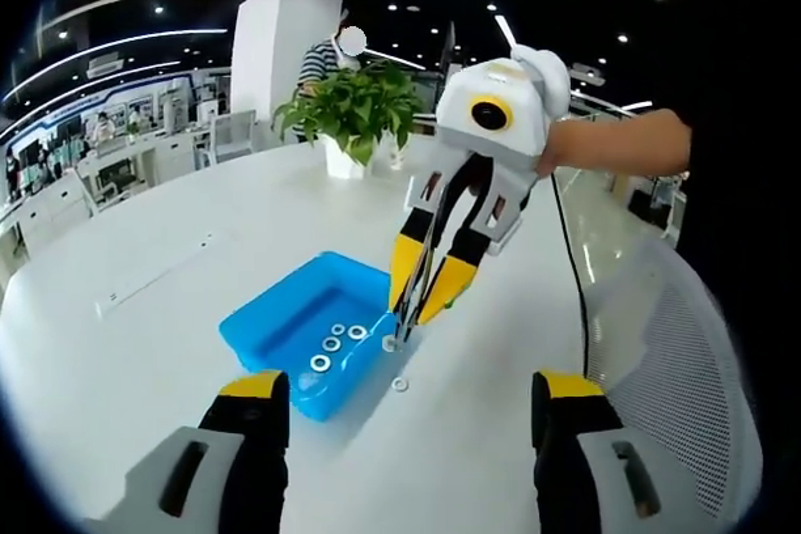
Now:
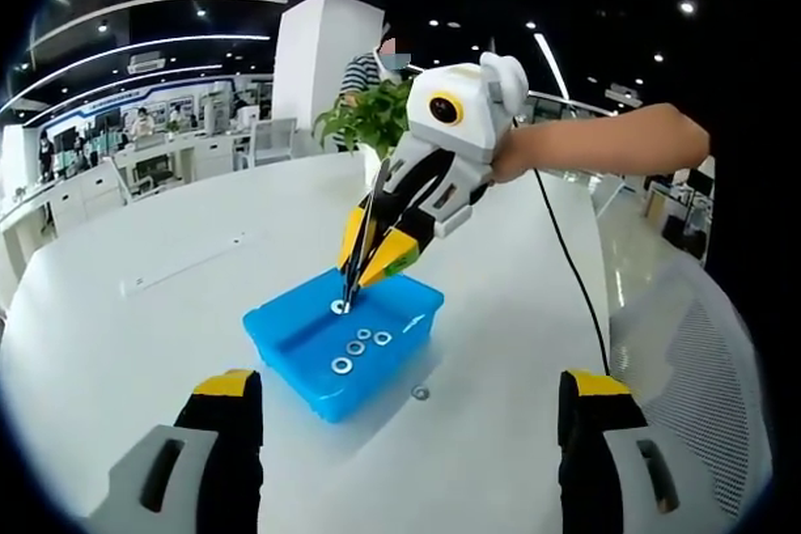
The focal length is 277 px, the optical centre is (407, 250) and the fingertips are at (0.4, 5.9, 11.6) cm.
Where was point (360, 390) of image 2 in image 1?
[342, 387]
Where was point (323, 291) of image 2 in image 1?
[295, 289]
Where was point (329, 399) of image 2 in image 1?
[313, 399]
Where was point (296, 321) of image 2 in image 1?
[271, 323]
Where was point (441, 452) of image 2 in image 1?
[427, 442]
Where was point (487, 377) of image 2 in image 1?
[464, 365]
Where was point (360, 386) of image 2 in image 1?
[342, 383]
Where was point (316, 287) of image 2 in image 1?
[287, 286]
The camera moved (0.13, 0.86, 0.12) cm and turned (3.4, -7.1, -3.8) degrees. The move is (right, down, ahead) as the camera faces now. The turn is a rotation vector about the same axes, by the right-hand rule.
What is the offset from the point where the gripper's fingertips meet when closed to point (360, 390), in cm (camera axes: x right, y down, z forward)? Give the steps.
Same point in image 1: (342, 387)
Lens distortion: large, but it has little effect on this depth
With the camera's turn undone = (342, 387) rotated by (-3.4, 7.1, 3.8) degrees = (366, 401)
Disparity in y = 401 − 390 = 11 px
Pixels from centre = 401 − 250 = 151 px
Depth = (focal length × move down − pixels from centre × move ahead) ÷ disparity = (277 × 0.86 − 151 × 0.12) ÷ 11 = (238.22 − 18.12) ÷ 11 = 220.1 ÷ 11 = 20.0 cm
Right of the camera ≈ -3.8 cm
Down from the camera ≈ 11.2 cm
Offset = (right, down, depth) − fingertips = (-3.8, 11.2, 20.0) − (0.4, 5.9, 11.6) = (-4.2, 5.3, 8.4) cm
Between the fingers? no
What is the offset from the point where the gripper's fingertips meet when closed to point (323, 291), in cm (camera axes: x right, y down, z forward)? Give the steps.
Same point in image 1: (295, 289)
Lens distortion: small
With the camera's turn undone = (295, 289) rotated by (-3.4, 7.1, 3.8) degrees = (330, 298)
Disparity in x = 330 − 323 = 7 px, too small to triangulate
Estimated depth ≈ 29.1 cm
Right of the camera ≈ -9.2 cm
Down from the camera ≈ 4.4 cm
Offset = (right, down, depth) − fingertips = (-9.2, 4.4, 29.1) − (0.4, 5.9, 11.6) = (-9.6, -1.5, 17.5) cm
Between the fingers? no
